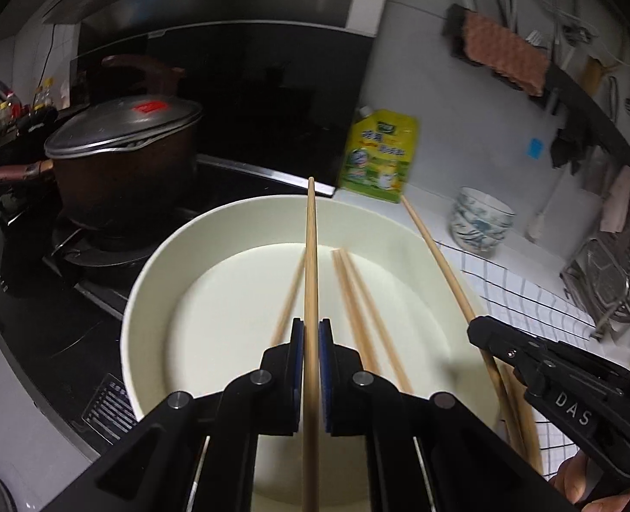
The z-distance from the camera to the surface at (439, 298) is 0.257 m.
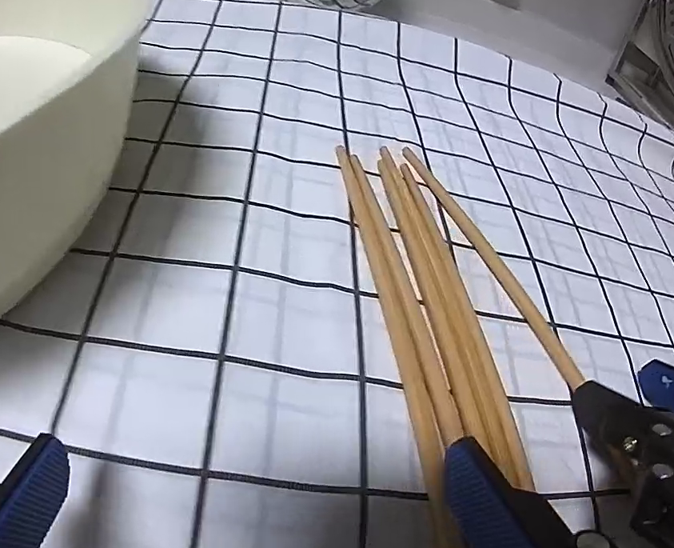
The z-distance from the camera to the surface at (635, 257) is 0.269 m.
